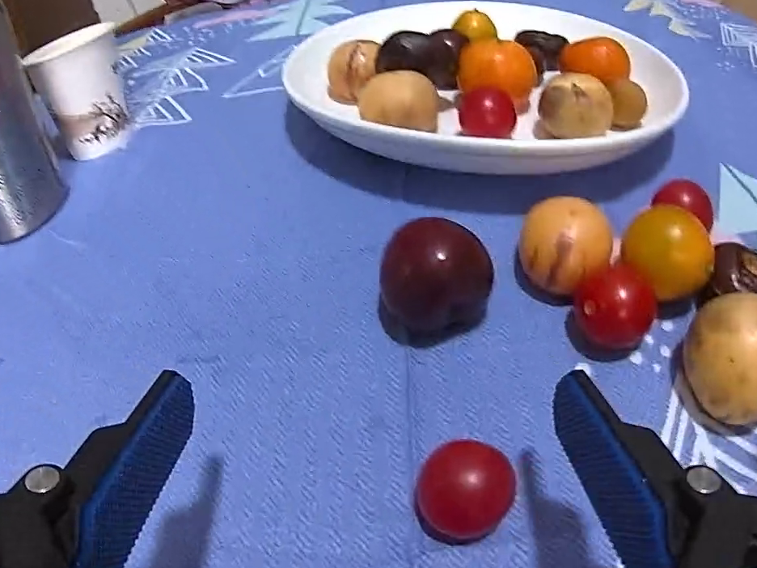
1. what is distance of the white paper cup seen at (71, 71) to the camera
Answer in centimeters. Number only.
26.9
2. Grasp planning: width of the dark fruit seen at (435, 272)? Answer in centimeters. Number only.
3.9
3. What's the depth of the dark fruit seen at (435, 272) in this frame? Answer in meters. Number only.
0.163
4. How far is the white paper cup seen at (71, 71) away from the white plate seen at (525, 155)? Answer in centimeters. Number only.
28.0
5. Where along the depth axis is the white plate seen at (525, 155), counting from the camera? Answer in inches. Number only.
8.0
